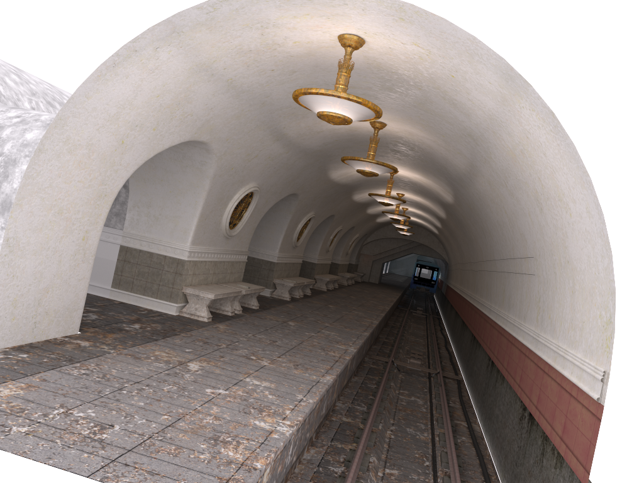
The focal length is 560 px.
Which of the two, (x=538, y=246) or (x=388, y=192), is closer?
(x=538, y=246)

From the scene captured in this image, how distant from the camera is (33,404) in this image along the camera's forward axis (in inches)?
176

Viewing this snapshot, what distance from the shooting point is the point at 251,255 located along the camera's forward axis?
15.7 meters

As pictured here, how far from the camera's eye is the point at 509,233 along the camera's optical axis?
9161 mm

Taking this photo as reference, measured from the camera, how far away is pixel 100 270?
9986mm

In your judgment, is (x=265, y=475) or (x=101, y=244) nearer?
(x=265, y=475)

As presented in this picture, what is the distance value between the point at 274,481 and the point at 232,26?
14.5ft

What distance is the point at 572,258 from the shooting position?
18.5ft

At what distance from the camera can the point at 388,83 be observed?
7328 millimetres

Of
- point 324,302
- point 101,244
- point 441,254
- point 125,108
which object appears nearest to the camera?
point 125,108

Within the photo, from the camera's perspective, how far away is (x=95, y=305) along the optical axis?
904 centimetres

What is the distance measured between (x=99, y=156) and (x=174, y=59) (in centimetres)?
144

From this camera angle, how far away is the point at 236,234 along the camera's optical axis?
11511 mm

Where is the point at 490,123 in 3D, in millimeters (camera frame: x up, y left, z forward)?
(1349, -1932, 6380)

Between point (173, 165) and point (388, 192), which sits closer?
point (173, 165)

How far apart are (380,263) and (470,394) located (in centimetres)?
2295

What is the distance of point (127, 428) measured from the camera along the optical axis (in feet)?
14.4

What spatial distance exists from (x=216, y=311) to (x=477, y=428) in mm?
5458

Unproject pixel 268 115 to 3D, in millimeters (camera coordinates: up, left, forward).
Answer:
(1949, 821, 8619)

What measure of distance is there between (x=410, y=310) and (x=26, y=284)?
27940mm

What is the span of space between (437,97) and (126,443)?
5.25 metres

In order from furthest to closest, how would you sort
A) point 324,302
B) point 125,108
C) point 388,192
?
point 324,302 → point 388,192 → point 125,108

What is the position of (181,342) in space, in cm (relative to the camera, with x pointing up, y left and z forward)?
(-140, 195, 774)
